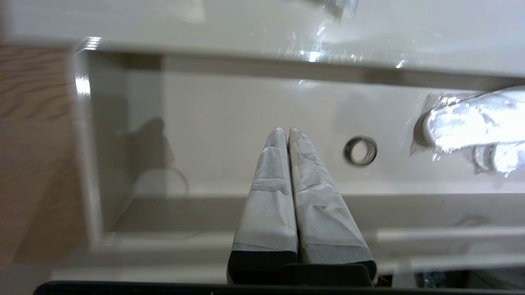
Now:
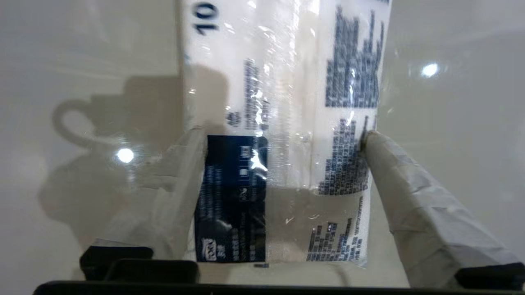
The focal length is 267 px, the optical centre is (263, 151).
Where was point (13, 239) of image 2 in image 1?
out of view
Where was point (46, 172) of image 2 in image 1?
out of view
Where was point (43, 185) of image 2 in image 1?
out of view
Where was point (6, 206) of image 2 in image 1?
out of view
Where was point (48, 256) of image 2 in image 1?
out of view
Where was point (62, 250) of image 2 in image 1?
out of view
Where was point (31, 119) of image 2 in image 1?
out of view
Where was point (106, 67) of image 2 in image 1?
out of view
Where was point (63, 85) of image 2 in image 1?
out of view
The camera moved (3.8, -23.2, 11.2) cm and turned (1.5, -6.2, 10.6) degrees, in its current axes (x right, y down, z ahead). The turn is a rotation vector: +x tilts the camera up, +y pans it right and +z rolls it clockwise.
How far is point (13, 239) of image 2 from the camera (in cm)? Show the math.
Match in image 1: out of view, so can't triangulate
Depth by eye ≈ 19.4 cm
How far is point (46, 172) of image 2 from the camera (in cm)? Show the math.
Match in image 1: out of view, so can't triangulate
Depth by eye ≈ 18.7 cm
